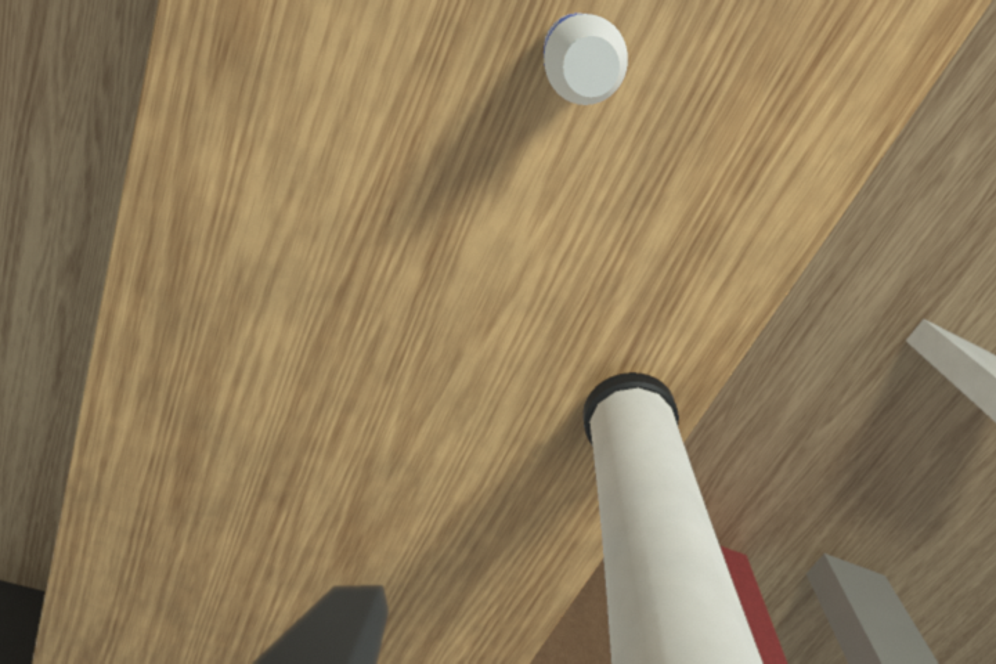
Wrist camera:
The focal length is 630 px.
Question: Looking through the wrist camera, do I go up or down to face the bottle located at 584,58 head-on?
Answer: Up

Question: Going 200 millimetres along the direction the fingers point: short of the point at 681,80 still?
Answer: Yep

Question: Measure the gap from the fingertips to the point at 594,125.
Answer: 442 millimetres

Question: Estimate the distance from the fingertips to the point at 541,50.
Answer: 444 millimetres

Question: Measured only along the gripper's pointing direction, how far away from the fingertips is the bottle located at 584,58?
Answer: 299 millimetres

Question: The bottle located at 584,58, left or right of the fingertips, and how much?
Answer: 9 millimetres left

